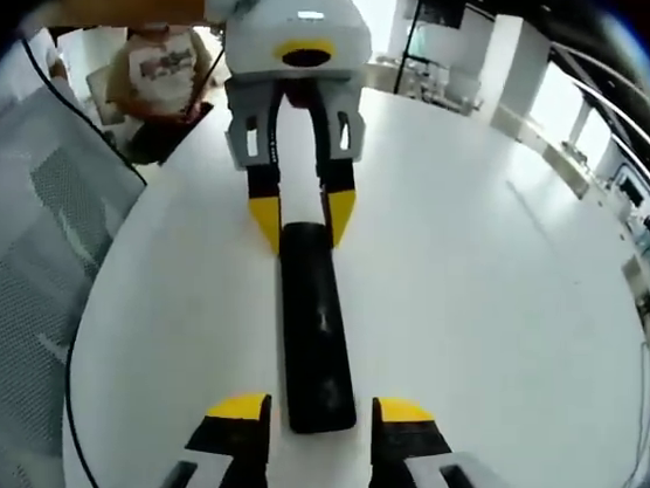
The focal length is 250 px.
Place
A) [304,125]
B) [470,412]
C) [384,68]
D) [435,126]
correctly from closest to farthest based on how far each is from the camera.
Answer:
[470,412] < [304,125] < [435,126] < [384,68]

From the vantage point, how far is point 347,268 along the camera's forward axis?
0.632ft

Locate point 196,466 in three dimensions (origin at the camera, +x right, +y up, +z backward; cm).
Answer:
(-3.5, -5.9, -3.9)

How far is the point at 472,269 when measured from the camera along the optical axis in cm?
21.0

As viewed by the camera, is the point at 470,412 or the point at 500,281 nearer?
the point at 470,412

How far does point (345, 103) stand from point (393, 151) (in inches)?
8.56

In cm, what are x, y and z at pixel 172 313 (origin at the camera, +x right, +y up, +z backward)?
(-11.1, -4.7, -14.9)

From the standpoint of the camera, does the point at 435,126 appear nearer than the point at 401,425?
No

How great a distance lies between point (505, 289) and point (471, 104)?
3094mm

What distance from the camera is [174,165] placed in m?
0.273

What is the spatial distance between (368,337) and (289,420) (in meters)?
0.076

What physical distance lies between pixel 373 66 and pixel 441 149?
1.844 m

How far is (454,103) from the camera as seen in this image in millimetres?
2305

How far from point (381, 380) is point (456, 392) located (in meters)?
0.060

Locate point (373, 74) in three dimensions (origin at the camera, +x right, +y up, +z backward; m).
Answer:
(0.412, 1.456, -1.711)

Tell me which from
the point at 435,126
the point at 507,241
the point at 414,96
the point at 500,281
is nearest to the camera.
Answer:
the point at 500,281

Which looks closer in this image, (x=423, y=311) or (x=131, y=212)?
(x=423, y=311)

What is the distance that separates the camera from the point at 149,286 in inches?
6.29

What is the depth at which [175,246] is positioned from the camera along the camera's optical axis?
0.188m

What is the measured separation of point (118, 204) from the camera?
0.210 metres

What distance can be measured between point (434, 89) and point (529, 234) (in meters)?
2.952

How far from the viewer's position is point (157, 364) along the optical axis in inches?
4.83

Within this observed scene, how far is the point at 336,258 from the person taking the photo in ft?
0.650
